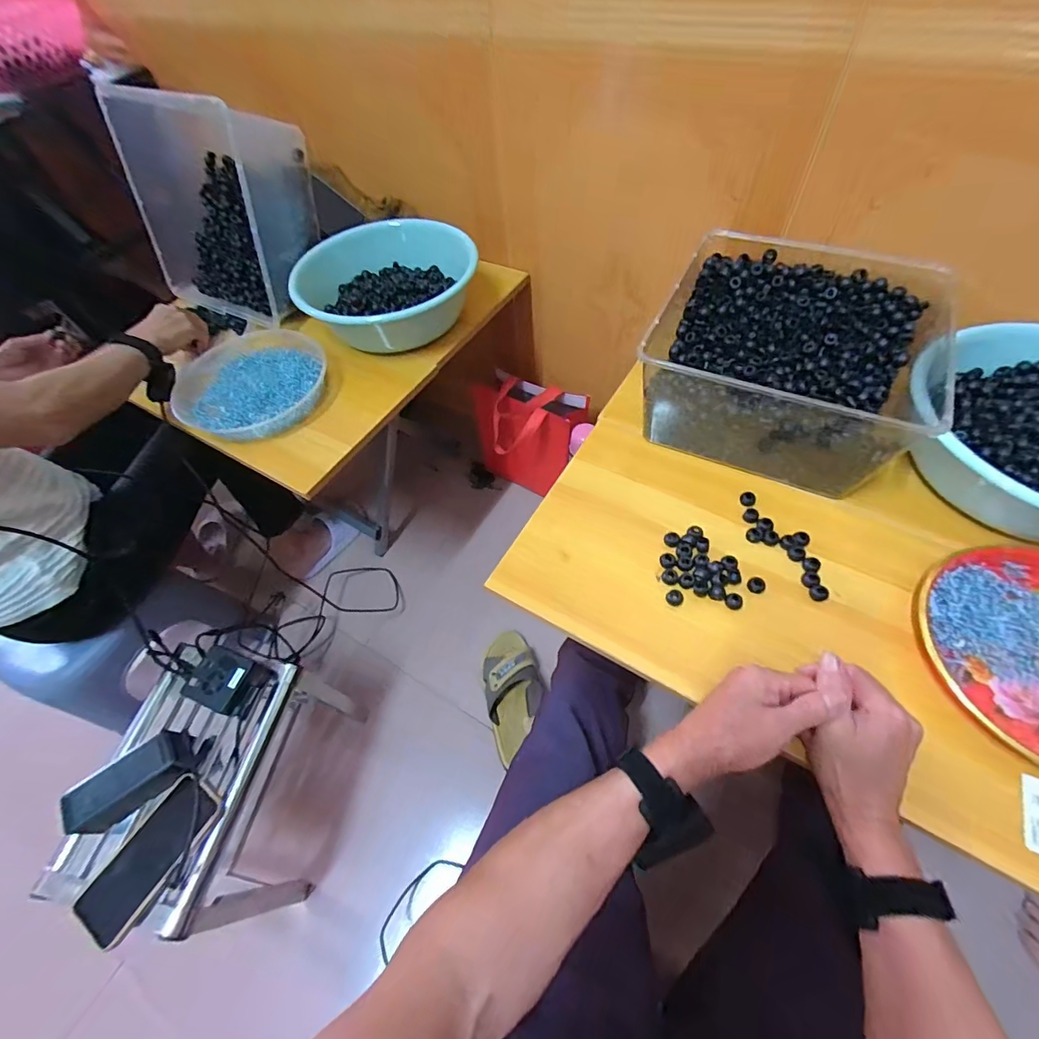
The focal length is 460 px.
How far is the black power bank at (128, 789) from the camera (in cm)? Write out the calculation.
Endpoints: (62, 827), (192, 741)
Real size ≈ 19.7 cm
Size in pixels = √((192 − 62)² + (827 − 741)²) = 156 px
Depth = focal length × real size ÷ size in pixels = 460 × 19.7 ÷ 156 = 58.1 cm
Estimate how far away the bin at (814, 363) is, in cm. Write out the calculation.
Endpoints: (637, 357), (953, 357)
Real size ≈ 40.7 cm
Size in pixels = 953 − 637 = 316 px
Depth = focal length × real size ÷ size in pixels = 460 × 40.7 ÷ 316 = 59.2 cm
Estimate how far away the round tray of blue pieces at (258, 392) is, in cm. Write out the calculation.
Endpoints: (169, 402), (327, 372)
Real size ≈ 25.3 cm
Size in pixels = √((327 − 169)² + (402 − 372)²) = 161 px
Depth = focal length × real size ÷ size in pixels = 460 × 25.3 ÷ 161 = 72.3 cm
